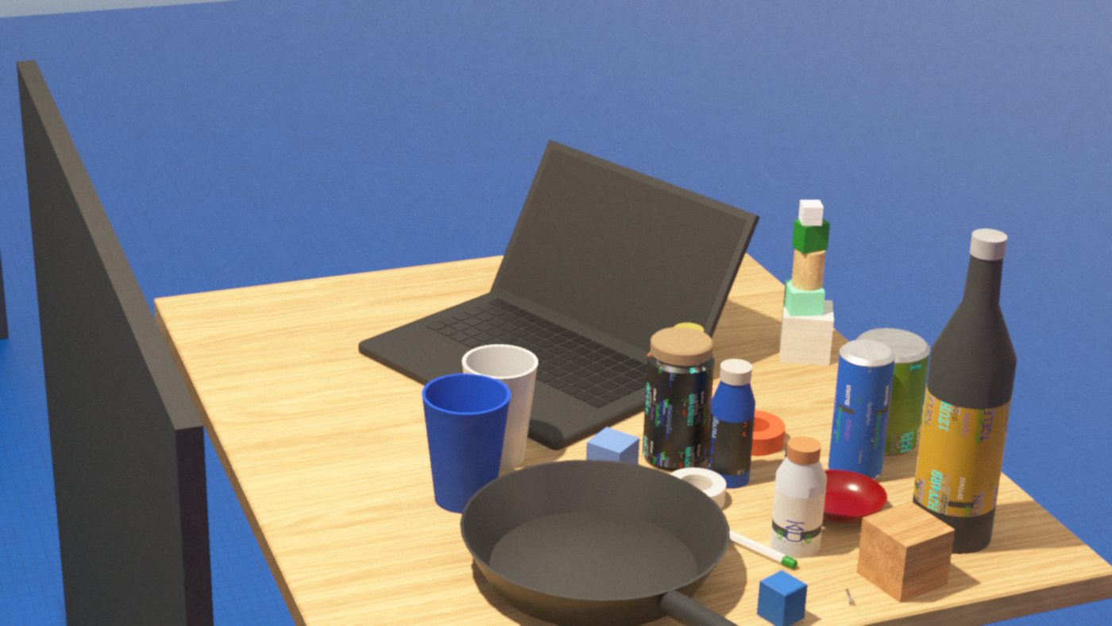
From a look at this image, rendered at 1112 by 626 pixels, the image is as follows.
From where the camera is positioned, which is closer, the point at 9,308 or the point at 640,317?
the point at 640,317

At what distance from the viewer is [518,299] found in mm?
2244

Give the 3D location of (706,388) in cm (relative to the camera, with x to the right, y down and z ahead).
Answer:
(14.5, 7.2, 189.4)

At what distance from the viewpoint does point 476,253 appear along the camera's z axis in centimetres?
437.7

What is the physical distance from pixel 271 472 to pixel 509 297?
0.451 meters

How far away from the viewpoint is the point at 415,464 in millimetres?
1923

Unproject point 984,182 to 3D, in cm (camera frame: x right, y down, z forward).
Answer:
(106.4, -32.4, 487.6)

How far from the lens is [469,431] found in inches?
70.56

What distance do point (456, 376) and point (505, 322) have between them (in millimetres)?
346

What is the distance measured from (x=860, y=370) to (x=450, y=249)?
8.510 feet

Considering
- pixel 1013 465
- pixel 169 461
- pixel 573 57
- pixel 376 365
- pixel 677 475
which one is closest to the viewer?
pixel 169 461

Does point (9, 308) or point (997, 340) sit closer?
point (997, 340)

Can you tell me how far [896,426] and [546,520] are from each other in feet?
1.235

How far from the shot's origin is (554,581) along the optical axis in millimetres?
1733

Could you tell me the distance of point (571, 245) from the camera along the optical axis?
2.212 meters

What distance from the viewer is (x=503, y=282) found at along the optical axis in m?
2.262

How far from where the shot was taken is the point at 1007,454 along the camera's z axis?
360.2 centimetres
